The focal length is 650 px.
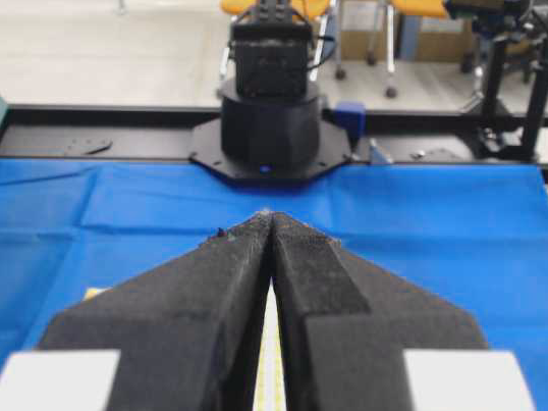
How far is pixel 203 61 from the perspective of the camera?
3.386 meters

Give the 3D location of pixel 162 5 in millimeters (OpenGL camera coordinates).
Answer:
(-730, 1308, -4234)

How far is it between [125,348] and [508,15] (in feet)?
2.339

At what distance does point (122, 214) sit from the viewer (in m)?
0.694

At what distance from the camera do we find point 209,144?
0.812 m

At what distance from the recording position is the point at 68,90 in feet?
9.845

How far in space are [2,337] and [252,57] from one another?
373mm

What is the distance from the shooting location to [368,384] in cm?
6.9

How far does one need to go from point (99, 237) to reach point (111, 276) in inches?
2.84

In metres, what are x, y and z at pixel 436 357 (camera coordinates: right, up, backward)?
(0.018, -0.017, -0.072)

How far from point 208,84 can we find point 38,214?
248.5 centimetres

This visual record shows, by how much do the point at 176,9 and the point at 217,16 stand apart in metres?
0.318

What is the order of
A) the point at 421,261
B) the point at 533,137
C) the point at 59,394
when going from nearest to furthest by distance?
the point at 59,394 < the point at 421,261 < the point at 533,137

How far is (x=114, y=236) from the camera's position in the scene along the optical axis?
659 millimetres

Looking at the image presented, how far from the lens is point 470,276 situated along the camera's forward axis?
614mm

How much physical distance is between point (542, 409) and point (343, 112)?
489 mm

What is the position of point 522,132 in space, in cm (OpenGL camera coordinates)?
(33.9, 10.0, -89.1)

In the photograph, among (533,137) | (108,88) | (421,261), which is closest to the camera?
(421,261)

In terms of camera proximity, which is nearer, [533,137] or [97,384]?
[97,384]

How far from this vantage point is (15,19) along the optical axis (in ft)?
13.293

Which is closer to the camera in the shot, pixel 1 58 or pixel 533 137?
pixel 533 137

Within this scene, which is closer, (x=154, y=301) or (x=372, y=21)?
(x=154, y=301)

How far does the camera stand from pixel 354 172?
0.790m
